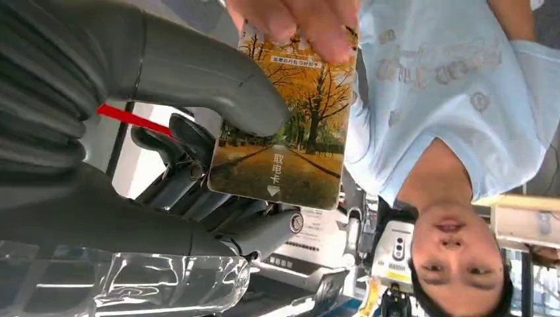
The camera is separated from pixel (450, 14) by 59.2 cm.
In this image, the depth of pixel (353, 261) is roughly 179.8 cm.
Of pixel (546, 211) and pixel (324, 193), the one in front from the camera's view is pixel (324, 193).
In camera coordinates, pixel (321, 187) has a depth of 12.0 cm.
Checking pixel (339, 297) against pixel (432, 139), the one with less depth is pixel (432, 139).
